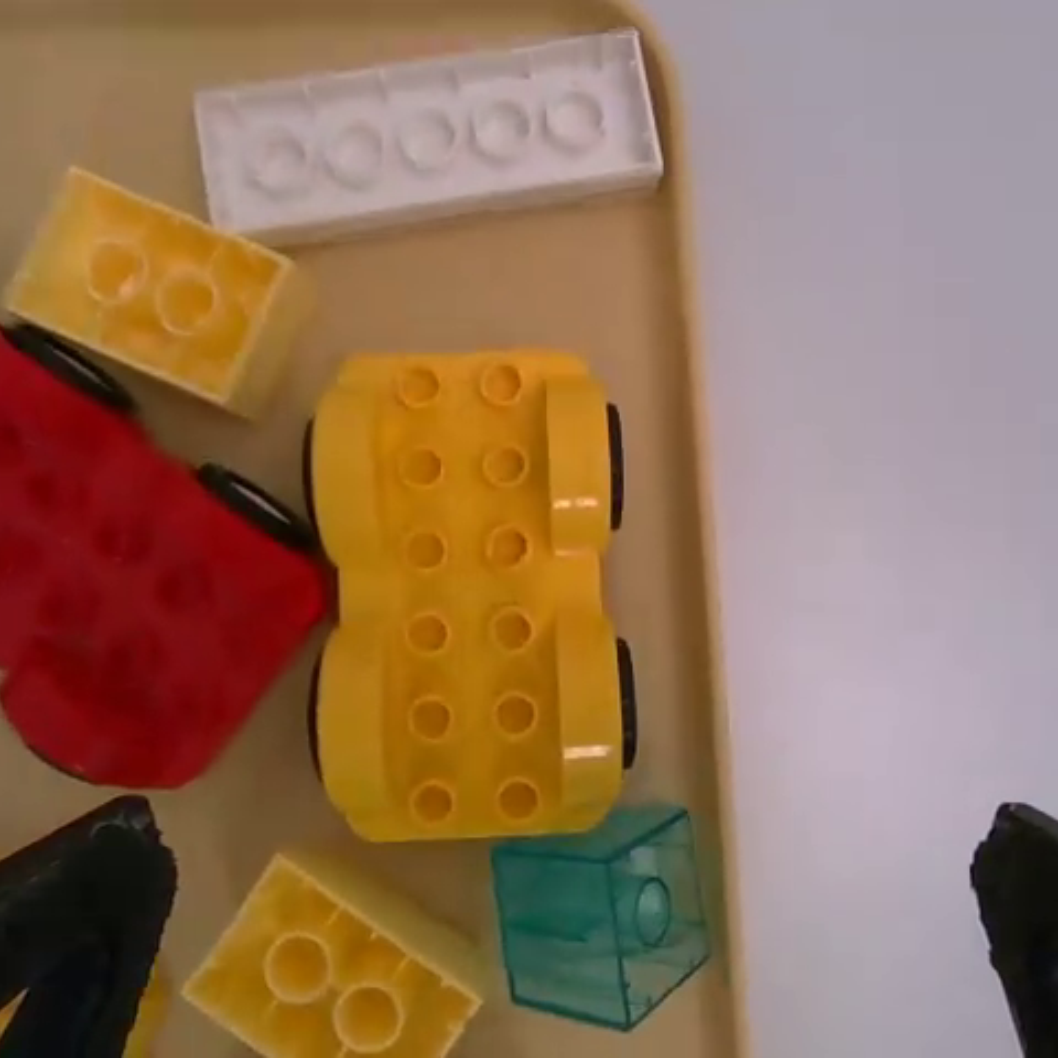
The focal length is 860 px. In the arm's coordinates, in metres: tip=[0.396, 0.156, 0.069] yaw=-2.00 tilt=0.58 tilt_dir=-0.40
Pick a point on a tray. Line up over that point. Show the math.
Tray: pixel (1, 93)
Where the gripper would land: (576, 768)
Gap right in the image: about -0.130 m
Gap up in the image: about 0.146 m
Image right, in the arm's axes = (cos(yaw), sin(yaw)) = (cos(-2.00), sin(-2.00)) = (-0.416, -0.909)
Image up, in the arm's axes = (-sin(yaw), cos(yaw)) = (0.909, -0.416)
Move = gap right * image right + gap up * image up = -0.130 * (-0.416, -0.909) + 0.146 * (0.909, -0.416) = (0.187, 0.057) m
Target = tip + move = (0.396, 0.156) + (0.187, 0.057) = (0.583, 0.213) m
Length of the move = sqrt(0.187^2 + 0.057^2) = 0.195 m
Lined up to begin with (within 0.02 m)? 0.195 >= 0.02, so no
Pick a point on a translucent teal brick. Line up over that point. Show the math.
Translucent teal brick: pixel (602, 926)
Where the gripper would land: (576, 768)
Gap right in the image: about 0.005 m
Gap up in the image: about -0.033 m
Image right, in the arm's axes = (cos(yaw), sin(yaw)) = (cos(-2.00), sin(-2.00)) = (-0.416, -0.909)
Image up, in the arm's axes = (-sin(yaw), cos(yaw)) = (0.909, -0.416)
Move = gap right * image right + gap up * image up = 0.005 * (-0.416, -0.909) + (-0.033) * (0.909, -0.416) = (-0.032, 0.009) m
Target = tip + move = (0.396, 0.156) + (-0.032, 0.009) = (0.364, 0.165) m
Length of the move = sqrt((-0.032)^2 + 0.009^2) = 0.033 m
Lined up to begin with (within 0.02 m)? 0.033 >= 0.02, so no
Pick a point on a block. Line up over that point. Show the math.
Block: pixel (322, 155)
Where the gripper would land: (576, 768)
Gap right in the image: about -0.053 m
Gap up in the image: about 0.126 m
Image right, in the arm's axes = (cos(yaw), sin(yaw)) = (cos(-2.00), sin(-2.00)) = (-0.416, -0.909)
Image up, in the arm's axes = (-sin(yaw), cos(yaw)) = (0.909, -0.416)
Move = gap right * image right + gap up * image up = -0.053 * (-0.416, -0.909) + 0.126 * (0.909, -0.416) = (0.137, -0.004) m
Target = tip + move = (0.396, 0.156) + (0.137, -0.004) = (0.533, 0.152) m
Length of the move = sqrt(0.137^2 + (-0.004)^2) = 0.137 m
Lined up to begin with (within 0.02 m)? 0.137 >= 0.02, so no
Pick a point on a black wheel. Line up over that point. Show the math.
Black wheel: pixel (29, 340)
Where the gripper would land: (576, 768)
Gap right in the image: about -0.106 m
Gap up in the image: about 0.081 m
Image right, in the arm's axes = (cos(yaw), sin(yaw)) = (cos(-2.00), sin(-2.00)) = (-0.416, -0.909)
Image up, in the arm's axes = (-sin(yaw), cos(yaw)) = (0.909, -0.416)
Move = gap right * image right + gap up * image up = -0.106 * (-0.416, -0.909) + 0.081 * (0.909, -0.416) = (0.118, 0.063) m
Target = tip + move = (0.396, 0.156) + (0.118, 0.063) = (0.514, 0.219) m
Length of the move = sqrt(0.118^2 + 0.063^2) = 0.134 m
Lined up to begin with (within 0.02 m)? 0.134 >= 0.02, so no
